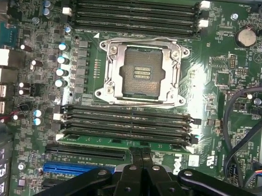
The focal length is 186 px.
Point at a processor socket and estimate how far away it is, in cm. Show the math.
Position in the image: (141, 71)
Opposite edges: (105, 68), (178, 74)
Size in the image = √((178 − 105)² + (74 − 68)²) = 73 px
Real size ≈ 8.2 cm
Depth = focal length × real size / size in the image = 186 × 8.2 / 73 = 20.9 cm
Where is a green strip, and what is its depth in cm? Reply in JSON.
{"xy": [125, 142], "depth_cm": 19.5}
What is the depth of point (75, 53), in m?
0.212
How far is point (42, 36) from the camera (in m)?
0.214
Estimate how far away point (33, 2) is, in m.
0.215
